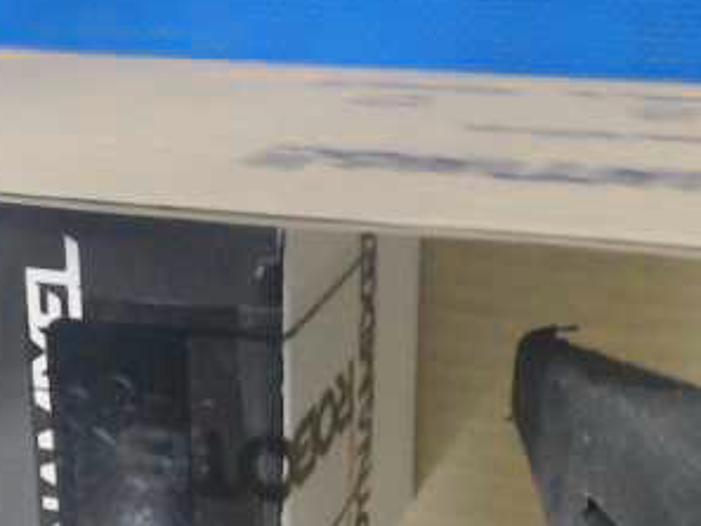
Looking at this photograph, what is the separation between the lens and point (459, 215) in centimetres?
12.9

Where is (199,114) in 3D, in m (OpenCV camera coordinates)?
(-0.016, -0.016, 0.164)

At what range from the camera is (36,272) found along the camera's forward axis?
147mm

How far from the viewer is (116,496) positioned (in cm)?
15.3

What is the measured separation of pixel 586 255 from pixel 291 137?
0.163ft

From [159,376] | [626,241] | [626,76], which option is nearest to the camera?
[626,241]

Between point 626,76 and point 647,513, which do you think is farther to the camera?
point 626,76

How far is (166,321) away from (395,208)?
0.027 metres

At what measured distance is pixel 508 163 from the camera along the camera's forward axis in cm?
14.4

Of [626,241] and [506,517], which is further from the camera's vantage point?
[506,517]

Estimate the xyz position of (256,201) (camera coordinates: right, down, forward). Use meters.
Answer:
(-0.008, -0.005, 0.133)

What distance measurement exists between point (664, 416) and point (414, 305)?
2.67 inches

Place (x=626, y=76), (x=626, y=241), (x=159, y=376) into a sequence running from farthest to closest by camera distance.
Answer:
(x=626, y=76) → (x=159, y=376) → (x=626, y=241)

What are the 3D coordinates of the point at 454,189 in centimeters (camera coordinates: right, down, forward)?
(0.9, -0.6, 13.6)

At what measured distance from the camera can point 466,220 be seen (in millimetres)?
128

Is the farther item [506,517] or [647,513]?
[506,517]

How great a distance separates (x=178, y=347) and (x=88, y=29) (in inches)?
2.64

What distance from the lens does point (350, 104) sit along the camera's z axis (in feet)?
0.546

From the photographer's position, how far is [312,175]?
5.53 inches

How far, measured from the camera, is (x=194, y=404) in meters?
0.146

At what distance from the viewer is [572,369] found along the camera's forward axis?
150mm

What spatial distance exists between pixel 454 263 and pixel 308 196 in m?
0.060
